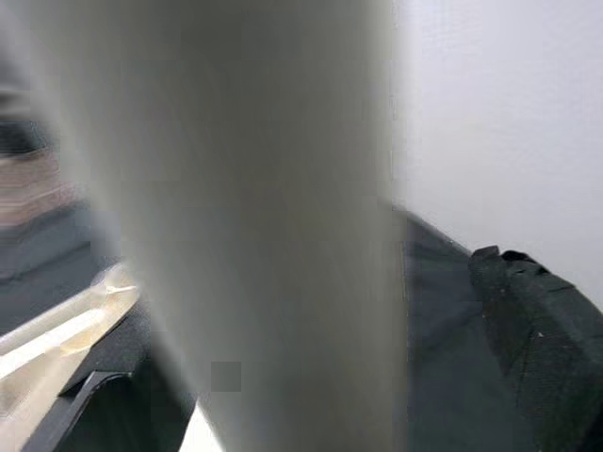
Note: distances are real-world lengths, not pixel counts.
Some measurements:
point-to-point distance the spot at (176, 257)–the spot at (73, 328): 13 inches.
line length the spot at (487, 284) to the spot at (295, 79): 3 inches.
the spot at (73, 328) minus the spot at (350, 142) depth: 10 inches.
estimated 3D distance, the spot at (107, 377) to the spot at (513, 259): 3 inches.
